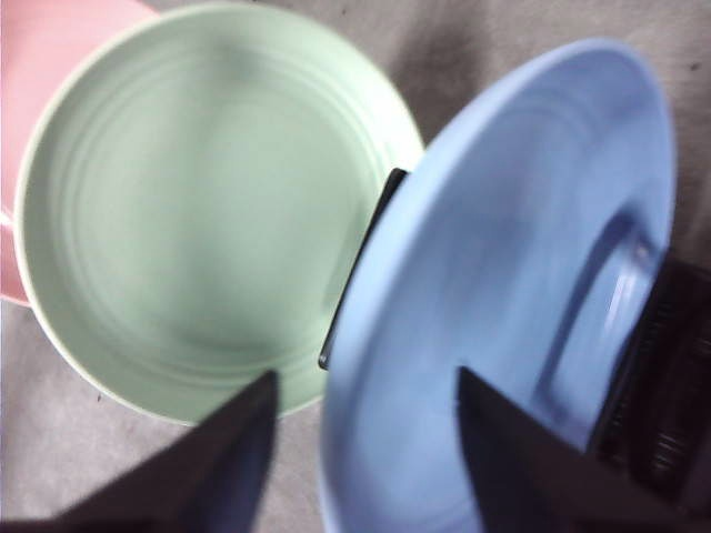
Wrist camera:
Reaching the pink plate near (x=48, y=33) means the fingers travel 20 cm to the left, 9 cm up and 24 cm forward.
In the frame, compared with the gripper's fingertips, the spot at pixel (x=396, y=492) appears lower.
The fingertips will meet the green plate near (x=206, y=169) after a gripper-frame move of 8 cm to the left, 3 cm up and 14 cm forward.
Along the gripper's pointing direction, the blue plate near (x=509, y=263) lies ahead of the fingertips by 6 cm.
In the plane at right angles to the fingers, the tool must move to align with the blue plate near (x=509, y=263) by 5 cm to the right and 1 cm up.
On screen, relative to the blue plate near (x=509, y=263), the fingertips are lower.
